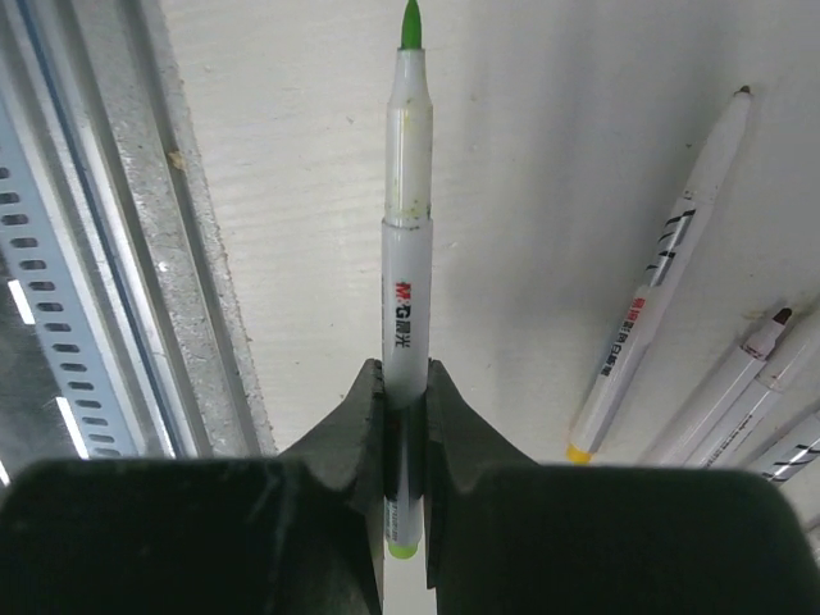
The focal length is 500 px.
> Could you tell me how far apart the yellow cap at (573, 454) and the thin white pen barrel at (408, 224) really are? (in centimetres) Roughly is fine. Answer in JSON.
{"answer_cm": 13}
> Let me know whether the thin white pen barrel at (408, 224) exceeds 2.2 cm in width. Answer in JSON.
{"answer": false}
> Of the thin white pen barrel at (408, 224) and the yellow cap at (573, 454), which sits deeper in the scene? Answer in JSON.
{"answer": "yellow cap"}
